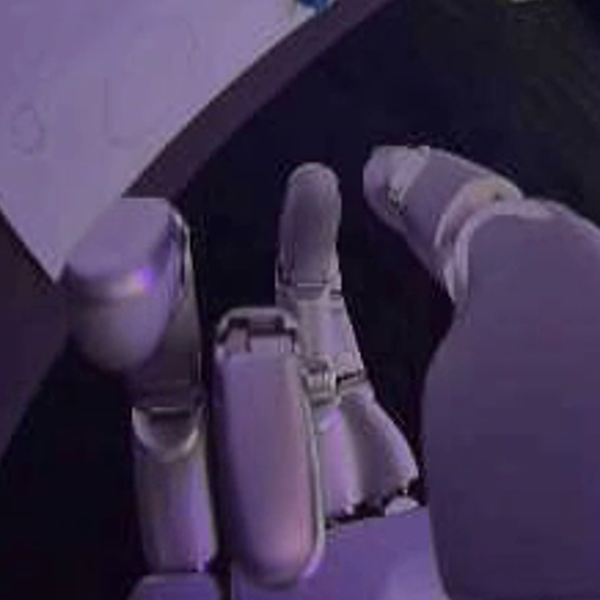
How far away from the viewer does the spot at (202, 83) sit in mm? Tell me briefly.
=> The z-distance from the camera to the spot at (202, 83) is 241 mm.
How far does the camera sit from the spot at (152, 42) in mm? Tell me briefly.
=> The camera is separated from the spot at (152, 42) by 176 mm.
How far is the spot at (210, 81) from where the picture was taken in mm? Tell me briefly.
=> The distance from the camera to the spot at (210, 81) is 246 mm.
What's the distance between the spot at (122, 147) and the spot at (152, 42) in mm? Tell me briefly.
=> The straight-line distance between the spot at (122, 147) and the spot at (152, 42) is 54 mm.
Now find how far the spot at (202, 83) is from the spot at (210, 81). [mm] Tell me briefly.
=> Measured in 3D, the distance from the spot at (210, 81) to the spot at (202, 83) is 8 mm.
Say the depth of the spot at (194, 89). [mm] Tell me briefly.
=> The distance between the lens and the spot at (194, 89) is 237 mm.
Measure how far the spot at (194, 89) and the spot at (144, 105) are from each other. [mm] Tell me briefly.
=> The spot at (194, 89) and the spot at (144, 105) are 45 mm apart.
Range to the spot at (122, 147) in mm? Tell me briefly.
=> Measured from the camera, the spot at (122, 147) is 209 mm away.
